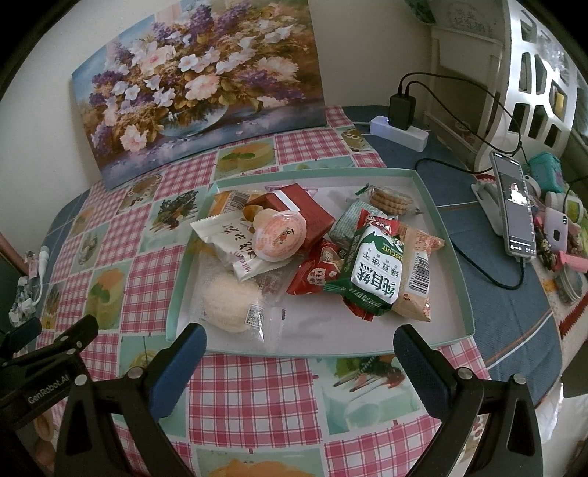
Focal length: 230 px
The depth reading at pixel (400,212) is 0.24 m.
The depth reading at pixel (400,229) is 0.21 m.
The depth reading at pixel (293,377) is 0.18 m.
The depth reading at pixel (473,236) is 0.23 m.
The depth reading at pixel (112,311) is 0.24 m.
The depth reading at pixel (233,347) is 0.20 m.
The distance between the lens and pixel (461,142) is 0.36 m.
